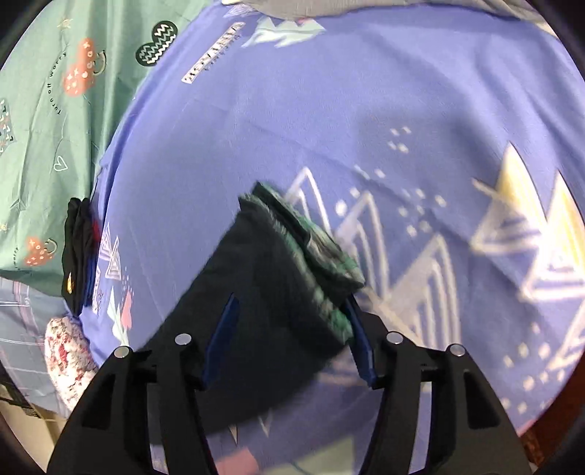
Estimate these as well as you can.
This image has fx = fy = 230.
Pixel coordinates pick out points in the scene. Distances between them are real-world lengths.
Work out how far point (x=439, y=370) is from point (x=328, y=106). 193 mm.
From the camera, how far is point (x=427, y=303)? 114 mm.
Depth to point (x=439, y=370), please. 63 mm.
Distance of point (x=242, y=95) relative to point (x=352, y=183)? 178 mm.
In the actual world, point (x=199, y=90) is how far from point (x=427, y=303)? 384 mm.
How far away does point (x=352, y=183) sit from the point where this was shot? 148 mm.
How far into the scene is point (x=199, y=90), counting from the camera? 270 mm.
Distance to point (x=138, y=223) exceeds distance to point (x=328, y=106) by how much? 139 mm.
